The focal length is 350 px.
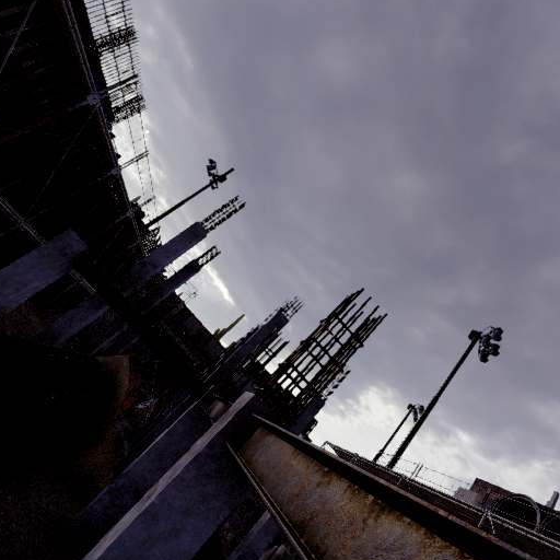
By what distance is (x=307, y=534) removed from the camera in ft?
5.24

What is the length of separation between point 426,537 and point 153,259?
45.2 ft

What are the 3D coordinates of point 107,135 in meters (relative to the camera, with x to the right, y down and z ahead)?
(-6.13, -5.21, 12.83)

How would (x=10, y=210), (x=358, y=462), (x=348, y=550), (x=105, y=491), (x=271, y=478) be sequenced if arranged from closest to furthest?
1. (x=348, y=550)
2. (x=271, y=478)
3. (x=105, y=491)
4. (x=10, y=210)
5. (x=358, y=462)

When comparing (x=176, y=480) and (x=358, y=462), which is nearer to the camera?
(x=176, y=480)

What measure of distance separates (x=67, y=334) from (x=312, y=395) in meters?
11.3

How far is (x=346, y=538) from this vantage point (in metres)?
1.39

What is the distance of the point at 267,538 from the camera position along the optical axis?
1225 cm

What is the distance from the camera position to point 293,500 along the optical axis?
1.93 metres

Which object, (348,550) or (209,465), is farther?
(209,465)

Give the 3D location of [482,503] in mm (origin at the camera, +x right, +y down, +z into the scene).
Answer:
(7164, 7852, 12055)

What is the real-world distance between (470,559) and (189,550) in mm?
3095

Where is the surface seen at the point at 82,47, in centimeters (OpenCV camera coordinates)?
(-506, -601, 923)

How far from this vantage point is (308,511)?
1.74 metres

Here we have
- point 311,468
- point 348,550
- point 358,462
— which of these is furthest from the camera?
point 358,462

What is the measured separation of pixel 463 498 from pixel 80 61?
23.0 metres

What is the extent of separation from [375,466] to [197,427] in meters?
10.4

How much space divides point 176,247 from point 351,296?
10.9 meters

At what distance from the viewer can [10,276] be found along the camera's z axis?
7912 mm

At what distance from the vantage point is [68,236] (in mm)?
8405

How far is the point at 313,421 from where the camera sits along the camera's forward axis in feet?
157

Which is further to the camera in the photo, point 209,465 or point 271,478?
point 209,465

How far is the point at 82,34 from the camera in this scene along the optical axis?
53.6 feet
